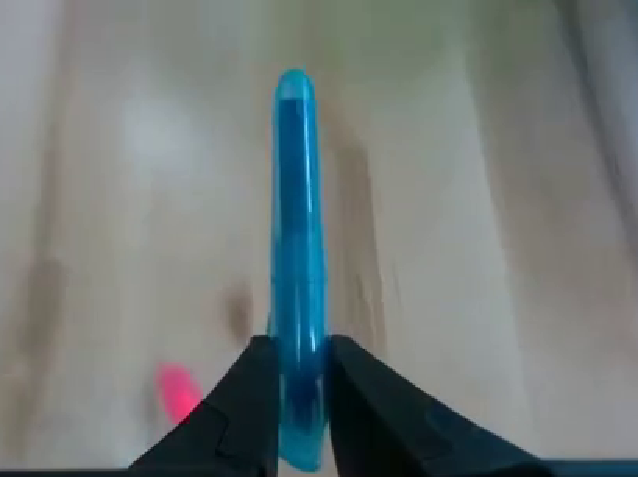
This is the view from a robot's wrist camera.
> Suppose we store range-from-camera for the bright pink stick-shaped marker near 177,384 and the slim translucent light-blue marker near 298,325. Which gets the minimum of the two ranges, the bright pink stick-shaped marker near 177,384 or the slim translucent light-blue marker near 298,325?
the slim translucent light-blue marker
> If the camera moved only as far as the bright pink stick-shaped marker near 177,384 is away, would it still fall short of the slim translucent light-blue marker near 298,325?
no
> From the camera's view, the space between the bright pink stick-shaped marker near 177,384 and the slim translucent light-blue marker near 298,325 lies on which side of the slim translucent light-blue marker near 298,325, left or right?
left
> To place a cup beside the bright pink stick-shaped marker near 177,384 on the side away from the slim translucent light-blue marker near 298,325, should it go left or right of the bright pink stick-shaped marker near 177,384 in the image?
left
